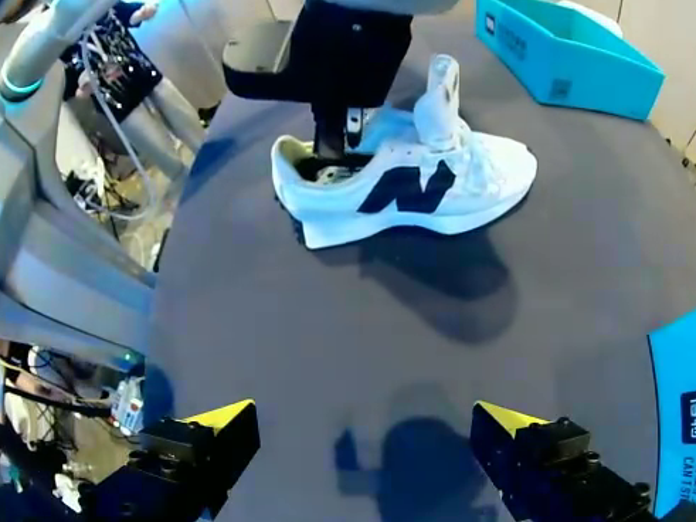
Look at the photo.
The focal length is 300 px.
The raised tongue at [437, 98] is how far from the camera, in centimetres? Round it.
19 centimetres
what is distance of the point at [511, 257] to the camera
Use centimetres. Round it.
28 centimetres
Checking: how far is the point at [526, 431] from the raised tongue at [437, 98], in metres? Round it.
0.22 metres
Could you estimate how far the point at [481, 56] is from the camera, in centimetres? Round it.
50 centimetres
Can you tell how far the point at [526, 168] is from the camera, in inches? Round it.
11 inches
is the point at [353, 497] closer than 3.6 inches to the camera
No
